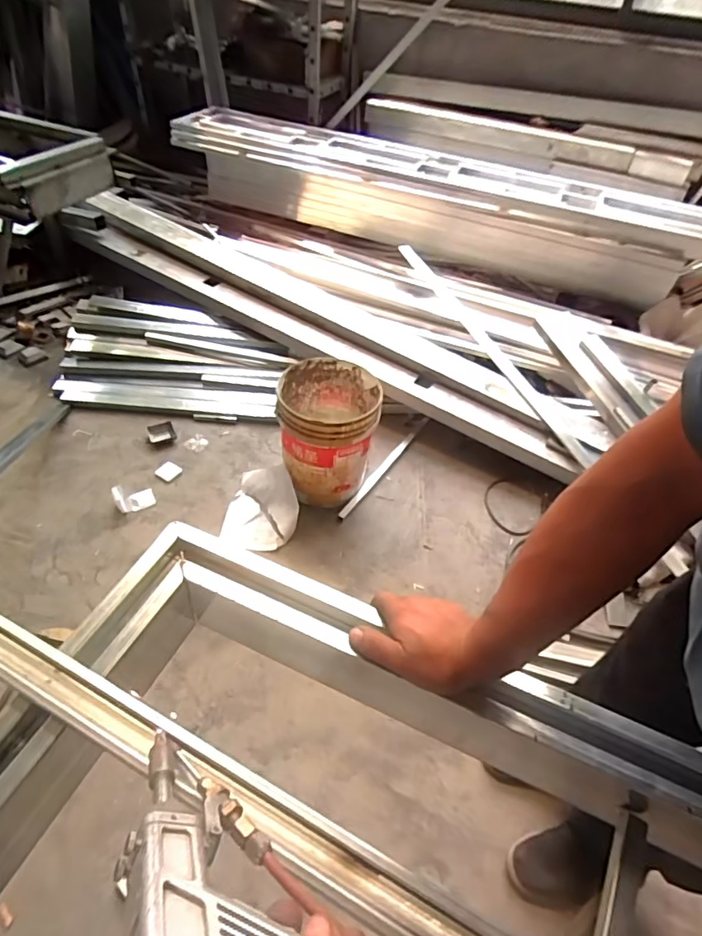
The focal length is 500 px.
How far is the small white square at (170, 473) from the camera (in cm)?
168.4
